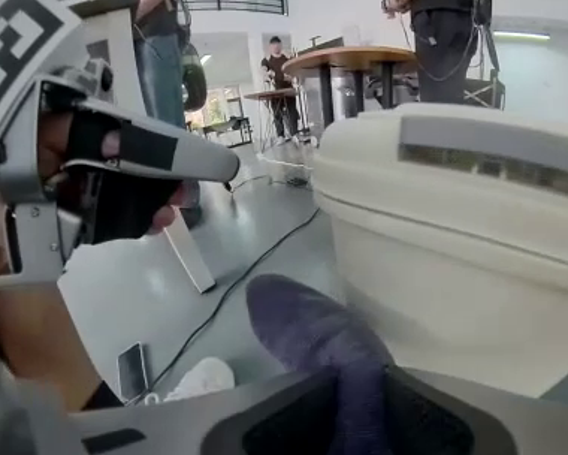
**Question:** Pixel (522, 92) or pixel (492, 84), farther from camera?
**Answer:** Pixel (522, 92)

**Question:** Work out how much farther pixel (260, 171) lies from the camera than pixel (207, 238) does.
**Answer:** Roughly 1.05 meters

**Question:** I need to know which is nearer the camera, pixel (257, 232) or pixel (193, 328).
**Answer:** Pixel (193, 328)

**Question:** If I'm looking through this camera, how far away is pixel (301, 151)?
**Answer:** Roughly 2.69 meters

